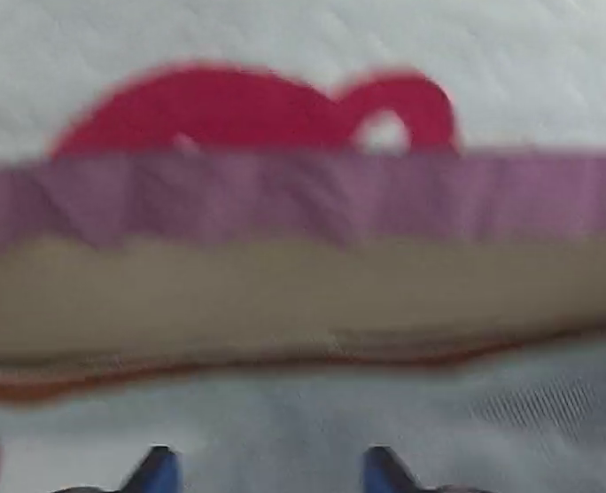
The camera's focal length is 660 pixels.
Query: Estimate the distance between the camera and the spot at (9,464). Round it.
Result: Approx. 11 inches
Query: Report the depth value at the spot at (532,39). Round it.
Result: Approx. 12 inches
Query: Figure out the depth difference between the spot at (83,309) and the closer spot at (222,26)
Round it.
Result: Approx. 2 inches
Query: What depth does the camera see the spot at (387,20) at? Round it.
Result: Approx. 11 inches
